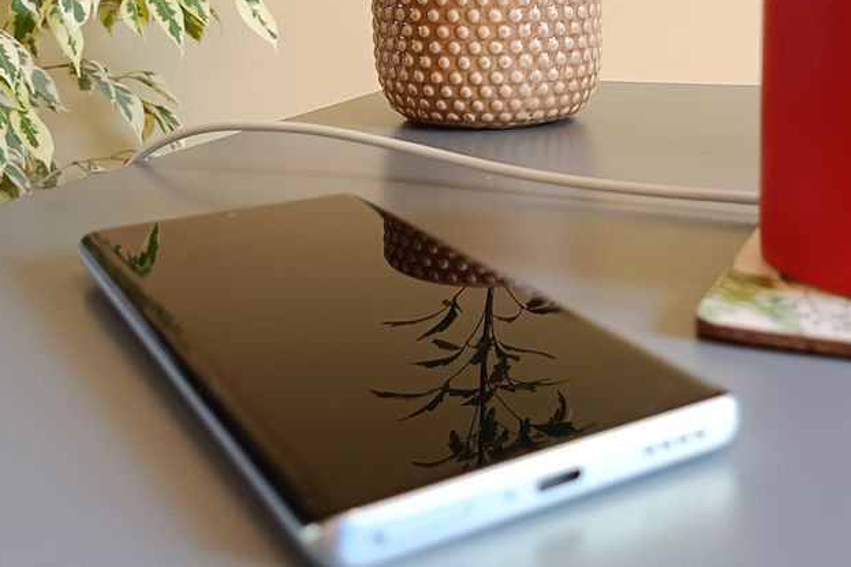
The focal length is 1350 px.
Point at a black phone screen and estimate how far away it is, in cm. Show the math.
Pixel: (370, 347)
Opposite edges: (89, 254), (719, 392)
Apparent size = sqrt((719 - 89)**2 + (392 - 254)**2) = 645 px
Real size ~ 13.1 cm
Distance = focal length * real size / apparent size = 1350 * 13.1 / 645 = 27.4 cm
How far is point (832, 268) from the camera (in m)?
0.30
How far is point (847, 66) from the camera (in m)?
0.29
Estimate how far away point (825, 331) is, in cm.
28.6
